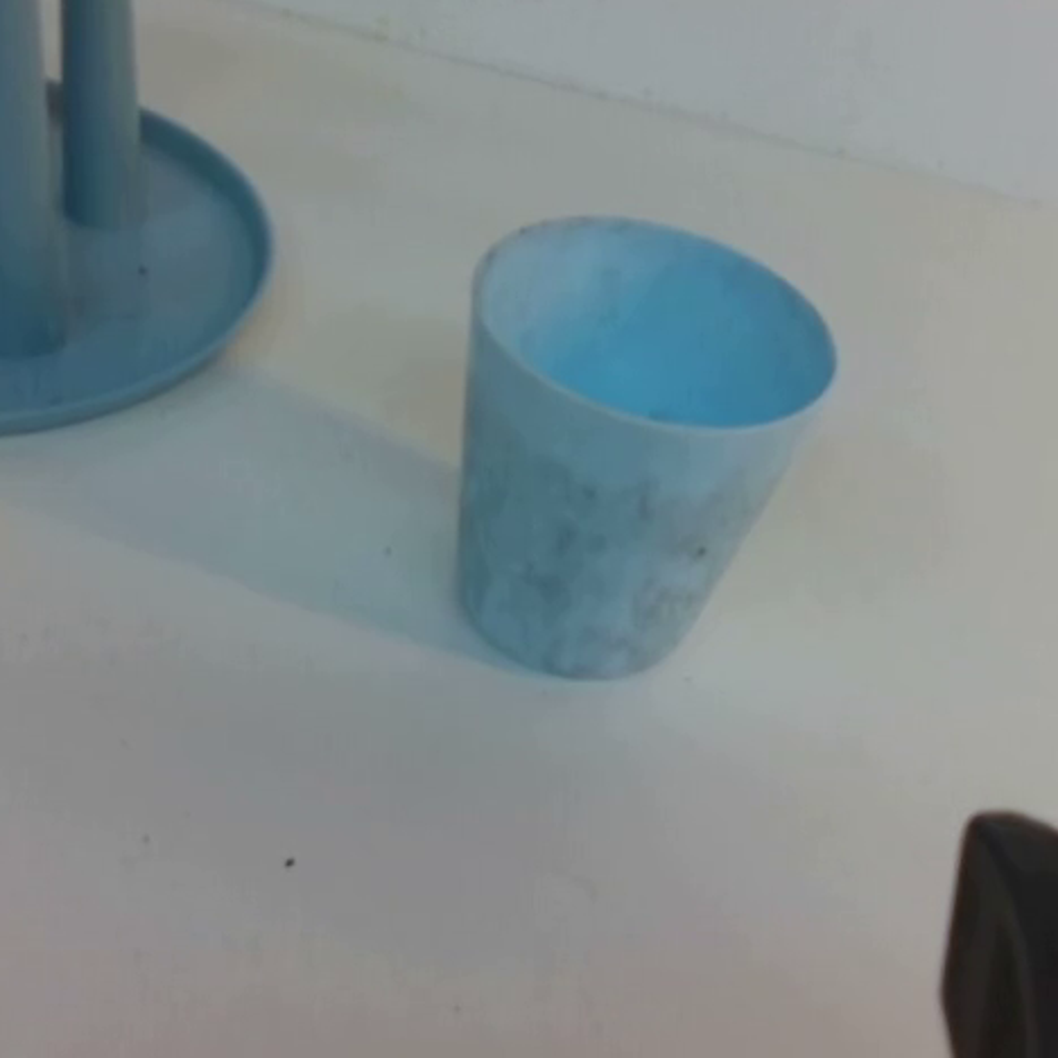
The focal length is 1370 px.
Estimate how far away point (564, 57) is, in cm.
57.4
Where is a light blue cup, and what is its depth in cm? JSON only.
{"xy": [629, 448], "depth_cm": 26.6}
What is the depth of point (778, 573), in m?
0.38
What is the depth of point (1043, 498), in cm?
42.8
